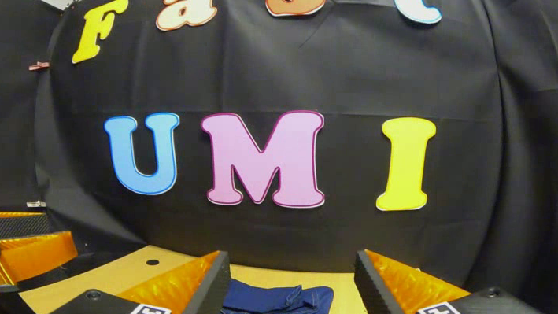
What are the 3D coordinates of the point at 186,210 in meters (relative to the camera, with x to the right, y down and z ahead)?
(-0.347, 0.232, 0.893)

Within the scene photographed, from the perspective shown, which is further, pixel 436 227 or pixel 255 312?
pixel 436 227

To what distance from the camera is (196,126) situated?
0.821 metres

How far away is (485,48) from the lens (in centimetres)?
64.4

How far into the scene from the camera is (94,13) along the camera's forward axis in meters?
0.780

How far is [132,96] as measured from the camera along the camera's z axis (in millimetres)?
847

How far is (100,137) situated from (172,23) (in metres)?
0.619

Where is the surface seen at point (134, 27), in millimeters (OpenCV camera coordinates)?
(-606, -589, 786)

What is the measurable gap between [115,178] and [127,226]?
0.257 m

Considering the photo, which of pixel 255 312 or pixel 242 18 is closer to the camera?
pixel 255 312

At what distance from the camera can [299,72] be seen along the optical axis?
29.93 inches

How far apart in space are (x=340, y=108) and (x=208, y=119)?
426 millimetres

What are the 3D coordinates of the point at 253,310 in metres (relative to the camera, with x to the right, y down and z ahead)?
(-0.069, 0.460, 0.550)

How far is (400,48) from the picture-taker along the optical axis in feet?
2.284

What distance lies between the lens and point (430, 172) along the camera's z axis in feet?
2.426

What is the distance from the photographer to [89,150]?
0.917 metres

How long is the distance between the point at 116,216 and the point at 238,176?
664 millimetres

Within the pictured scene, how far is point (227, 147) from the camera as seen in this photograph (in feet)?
2.638

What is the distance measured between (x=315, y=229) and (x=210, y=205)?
38.3cm

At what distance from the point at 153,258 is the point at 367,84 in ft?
3.604
